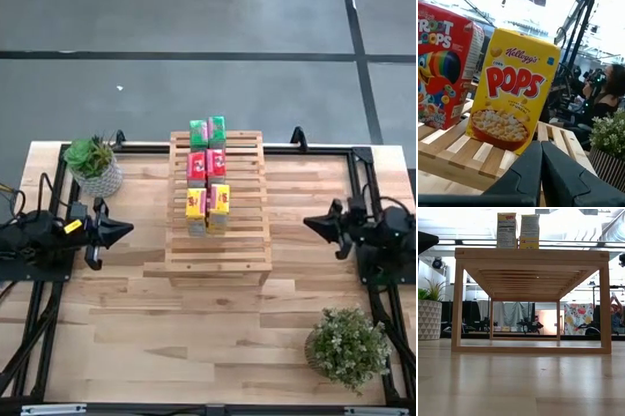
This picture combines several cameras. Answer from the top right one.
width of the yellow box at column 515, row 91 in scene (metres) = 0.070
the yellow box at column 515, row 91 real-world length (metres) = 0.119
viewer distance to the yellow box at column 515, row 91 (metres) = 0.228
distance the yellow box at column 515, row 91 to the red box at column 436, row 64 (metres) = 0.085
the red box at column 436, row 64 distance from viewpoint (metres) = 0.223
